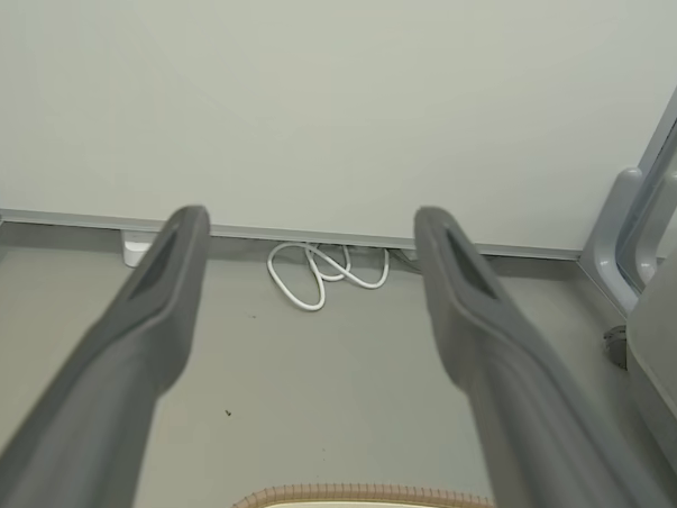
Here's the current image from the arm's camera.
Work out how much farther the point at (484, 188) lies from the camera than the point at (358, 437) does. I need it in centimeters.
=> 16.3 cm
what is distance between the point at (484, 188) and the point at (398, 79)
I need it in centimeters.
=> 23.1 cm
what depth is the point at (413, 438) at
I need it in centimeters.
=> 68.6 cm
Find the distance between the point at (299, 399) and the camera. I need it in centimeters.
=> 70.3 cm
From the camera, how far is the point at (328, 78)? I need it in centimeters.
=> 70.4 cm
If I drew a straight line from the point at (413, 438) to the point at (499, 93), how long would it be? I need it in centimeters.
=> 46.6 cm
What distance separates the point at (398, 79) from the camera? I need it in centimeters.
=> 71.4 cm
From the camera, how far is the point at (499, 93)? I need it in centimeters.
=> 74.3 cm
